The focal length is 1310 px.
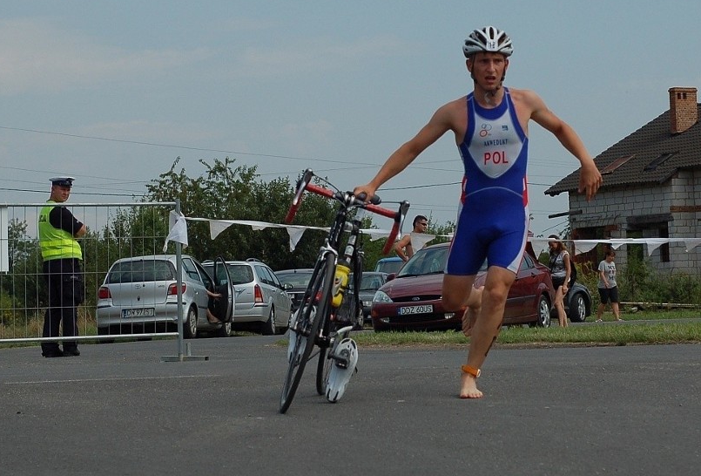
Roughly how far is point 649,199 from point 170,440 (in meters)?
46.8

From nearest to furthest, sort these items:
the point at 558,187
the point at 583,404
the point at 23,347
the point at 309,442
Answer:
the point at 309,442 < the point at 583,404 < the point at 23,347 < the point at 558,187

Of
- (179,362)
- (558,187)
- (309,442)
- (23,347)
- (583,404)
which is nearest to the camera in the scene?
(309,442)

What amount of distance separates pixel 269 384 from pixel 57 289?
5.60m

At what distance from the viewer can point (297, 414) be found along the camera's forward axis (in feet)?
24.4

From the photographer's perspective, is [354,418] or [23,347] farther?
[23,347]

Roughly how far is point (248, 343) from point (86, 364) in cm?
662

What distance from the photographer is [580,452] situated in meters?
6.00

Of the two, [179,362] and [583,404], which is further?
[179,362]

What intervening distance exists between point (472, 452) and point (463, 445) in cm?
20

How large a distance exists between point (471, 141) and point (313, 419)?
77.5 inches

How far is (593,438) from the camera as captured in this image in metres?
6.34

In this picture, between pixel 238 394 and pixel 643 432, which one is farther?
pixel 238 394

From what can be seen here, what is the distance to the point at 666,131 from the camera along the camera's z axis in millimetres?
55122

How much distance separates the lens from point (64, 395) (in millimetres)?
8941

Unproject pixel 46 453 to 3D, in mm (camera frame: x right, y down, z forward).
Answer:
(-1481, 1050, 6363)

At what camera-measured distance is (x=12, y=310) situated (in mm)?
14664

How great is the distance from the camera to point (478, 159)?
7.88m

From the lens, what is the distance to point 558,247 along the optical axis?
25.3 m

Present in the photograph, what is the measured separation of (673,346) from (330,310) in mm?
7390

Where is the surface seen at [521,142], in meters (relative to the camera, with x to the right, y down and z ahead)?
(1.03, -0.58, 7.92)

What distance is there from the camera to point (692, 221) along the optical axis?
50.6m

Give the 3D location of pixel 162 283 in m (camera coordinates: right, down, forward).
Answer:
(-2.14, 0.52, 14.89)
